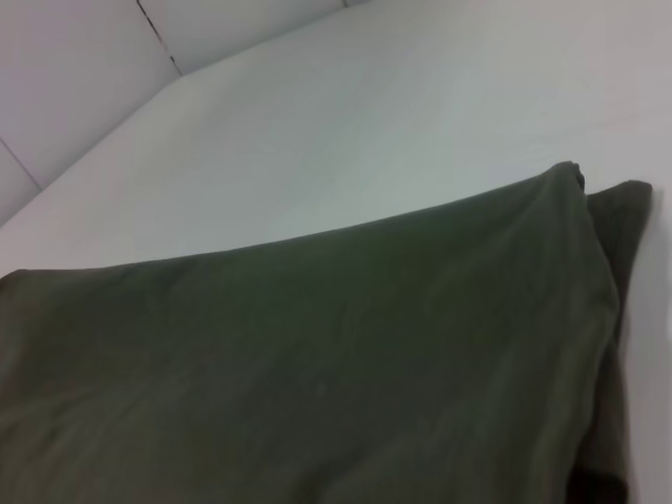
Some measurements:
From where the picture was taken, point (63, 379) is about 16.3 inches away.
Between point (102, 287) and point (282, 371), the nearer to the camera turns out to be point (282, 371).
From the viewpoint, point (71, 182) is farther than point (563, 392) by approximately 28.2 inches.
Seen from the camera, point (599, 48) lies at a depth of 18.4 inches.
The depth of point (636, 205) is 11.7 inches.
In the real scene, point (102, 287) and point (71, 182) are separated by 19.1 inches, point to point.
